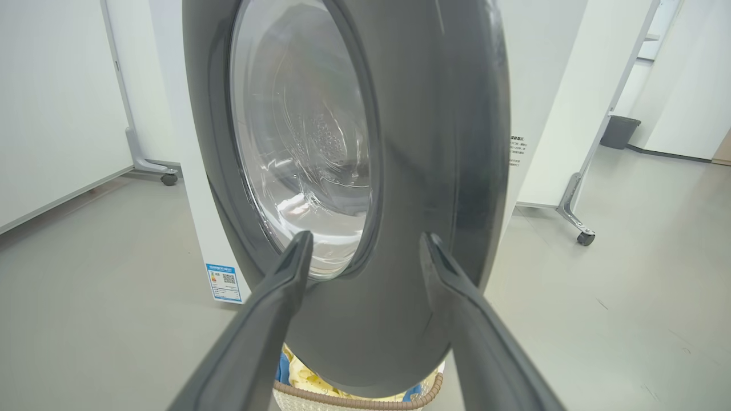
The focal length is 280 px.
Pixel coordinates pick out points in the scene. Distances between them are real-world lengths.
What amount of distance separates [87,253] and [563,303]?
1331 millimetres

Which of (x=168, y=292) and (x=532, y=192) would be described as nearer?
(x=168, y=292)

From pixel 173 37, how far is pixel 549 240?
1.240 metres

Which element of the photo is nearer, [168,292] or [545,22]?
[545,22]

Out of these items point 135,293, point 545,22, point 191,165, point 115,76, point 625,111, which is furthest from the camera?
point 625,111

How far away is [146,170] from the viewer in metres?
1.217

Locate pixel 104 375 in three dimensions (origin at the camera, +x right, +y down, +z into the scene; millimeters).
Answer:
(-471, 322, 485)

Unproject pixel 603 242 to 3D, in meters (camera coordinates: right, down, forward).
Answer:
(0.935, 0.171, 1.075)

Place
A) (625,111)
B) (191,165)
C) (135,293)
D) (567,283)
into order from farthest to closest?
1. (625,111)
2. (567,283)
3. (135,293)
4. (191,165)

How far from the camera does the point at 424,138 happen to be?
11.7 centimetres

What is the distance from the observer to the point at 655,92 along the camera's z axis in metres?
2.660

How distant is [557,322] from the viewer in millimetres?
695

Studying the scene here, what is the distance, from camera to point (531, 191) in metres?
1.147

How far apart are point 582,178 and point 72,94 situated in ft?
6.233

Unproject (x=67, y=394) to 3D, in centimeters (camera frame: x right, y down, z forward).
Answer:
(-51.3, 33.9, 44.8)

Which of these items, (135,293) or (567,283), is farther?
(567,283)

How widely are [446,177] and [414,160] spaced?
16mm

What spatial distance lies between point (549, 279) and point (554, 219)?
481mm

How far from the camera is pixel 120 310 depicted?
611 mm

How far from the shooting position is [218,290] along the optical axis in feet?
2.006

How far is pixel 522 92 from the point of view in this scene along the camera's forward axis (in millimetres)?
380

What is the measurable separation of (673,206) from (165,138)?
8.492 feet

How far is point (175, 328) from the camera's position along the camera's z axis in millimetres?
587
